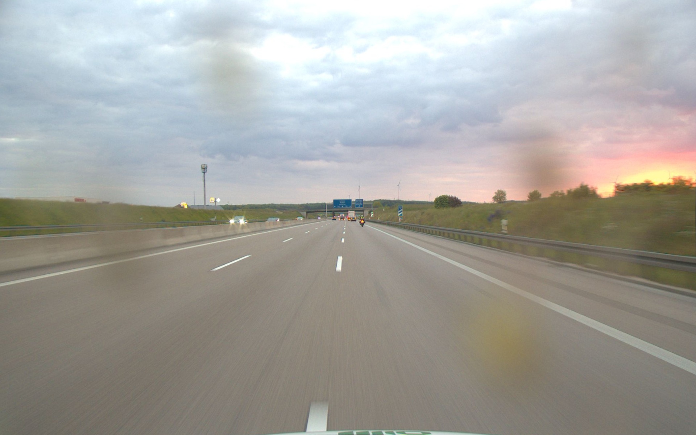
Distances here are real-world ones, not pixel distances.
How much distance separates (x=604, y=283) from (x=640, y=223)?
335 inches

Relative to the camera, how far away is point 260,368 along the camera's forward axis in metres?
5.78

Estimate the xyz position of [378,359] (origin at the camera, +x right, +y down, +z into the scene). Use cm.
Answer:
(26, 146, 614)

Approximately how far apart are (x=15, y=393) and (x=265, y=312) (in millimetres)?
4410

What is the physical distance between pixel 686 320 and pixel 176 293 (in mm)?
8661

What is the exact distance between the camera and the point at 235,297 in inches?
423

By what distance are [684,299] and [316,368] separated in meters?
8.25

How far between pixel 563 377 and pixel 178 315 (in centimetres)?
559

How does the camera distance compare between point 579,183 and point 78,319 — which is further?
point 579,183

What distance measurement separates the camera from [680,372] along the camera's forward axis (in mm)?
5750

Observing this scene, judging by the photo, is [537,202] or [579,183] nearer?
[537,202]

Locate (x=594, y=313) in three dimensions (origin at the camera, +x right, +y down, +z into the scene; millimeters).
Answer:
(3781, 1488, 9198)

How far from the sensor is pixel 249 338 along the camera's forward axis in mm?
7226

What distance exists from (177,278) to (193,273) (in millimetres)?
1185

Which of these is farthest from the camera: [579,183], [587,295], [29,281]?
[579,183]

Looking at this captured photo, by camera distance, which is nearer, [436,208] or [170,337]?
[170,337]

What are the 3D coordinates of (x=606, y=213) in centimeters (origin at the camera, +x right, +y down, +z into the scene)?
(1018, -1, 2354)

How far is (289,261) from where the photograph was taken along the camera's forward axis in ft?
60.6

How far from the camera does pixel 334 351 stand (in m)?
6.51

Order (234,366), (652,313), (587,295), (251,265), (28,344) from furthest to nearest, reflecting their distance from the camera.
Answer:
(251,265), (587,295), (652,313), (28,344), (234,366)

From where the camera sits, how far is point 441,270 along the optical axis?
52.6ft

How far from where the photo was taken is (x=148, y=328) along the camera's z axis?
7.82m

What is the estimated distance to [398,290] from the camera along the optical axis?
1177cm
